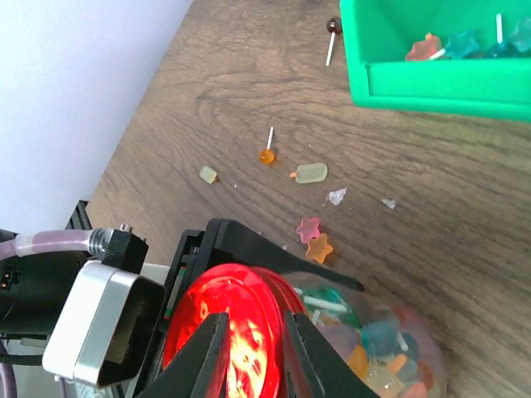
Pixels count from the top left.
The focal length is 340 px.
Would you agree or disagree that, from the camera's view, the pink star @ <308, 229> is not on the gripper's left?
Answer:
agree
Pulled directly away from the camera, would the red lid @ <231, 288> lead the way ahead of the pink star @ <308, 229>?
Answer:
no
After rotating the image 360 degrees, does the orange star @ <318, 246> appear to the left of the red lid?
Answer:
no
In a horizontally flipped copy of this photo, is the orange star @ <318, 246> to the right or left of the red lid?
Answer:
left
